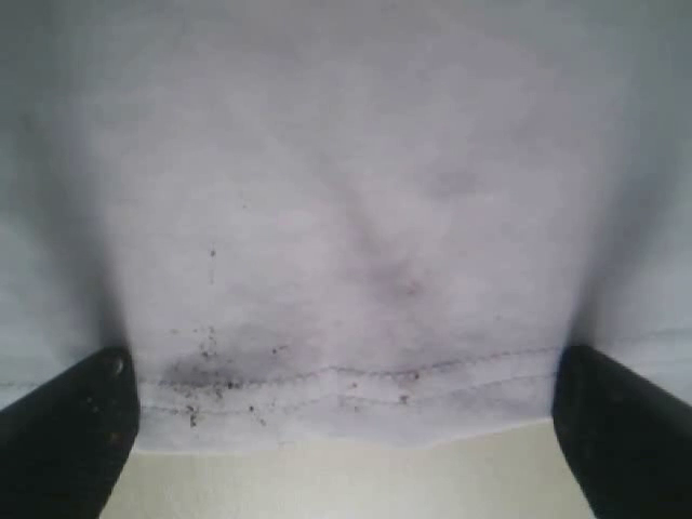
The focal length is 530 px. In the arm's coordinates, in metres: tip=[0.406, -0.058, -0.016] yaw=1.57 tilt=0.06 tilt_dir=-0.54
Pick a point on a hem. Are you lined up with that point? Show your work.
Hem: pixel (357, 384)
Where the gripper would land: (351, 383)
Gap right in the picture ≈ 0.001 m
Gap up in the picture ≈ 0.000 m
Picture right, in the arm's axes = (cos(yaw), sin(yaw)) = (cos(1.57), sin(1.57)) = (0.001, 1.000)
Picture up, in the arm's axes = (-sin(yaw), cos(yaw)) = (-1.000, 0.001)
Move = gap right * picture right + gap up * picture up = 0.001 * (0.001, 1.000) + 0.000 * (-1.000, 0.001) = (0.000, 0.001) m
New position = tip + move = (0.406, -0.058) + (0.000, 0.001) = (0.406, -0.057) m
Length of the move = sqrt(0.000^2 + 0.001^2) = 0.001 m
Lined up (within 0.02 m)? 0.001 < 0.02, so yes
